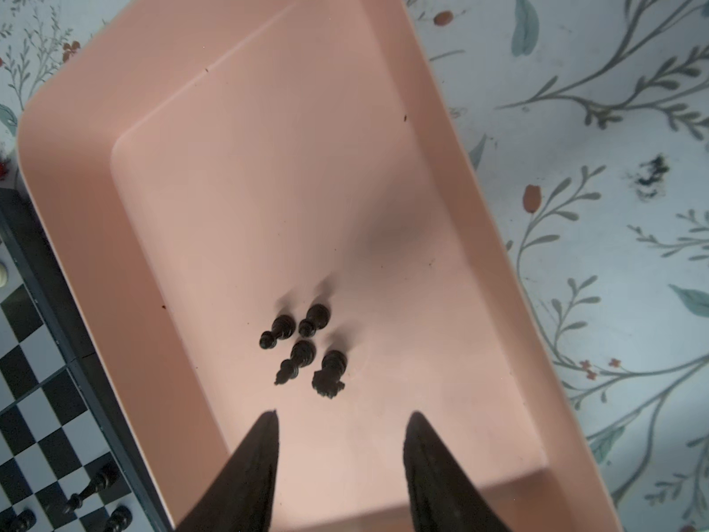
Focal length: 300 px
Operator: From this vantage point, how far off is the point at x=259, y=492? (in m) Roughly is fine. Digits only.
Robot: 0.07
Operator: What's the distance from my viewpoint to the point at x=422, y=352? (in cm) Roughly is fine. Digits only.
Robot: 15
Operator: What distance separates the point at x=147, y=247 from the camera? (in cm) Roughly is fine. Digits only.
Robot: 17
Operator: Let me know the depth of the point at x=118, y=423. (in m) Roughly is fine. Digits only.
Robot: 0.18
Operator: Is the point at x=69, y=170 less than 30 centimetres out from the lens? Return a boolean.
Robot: True
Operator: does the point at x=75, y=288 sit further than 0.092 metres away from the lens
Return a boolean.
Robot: True
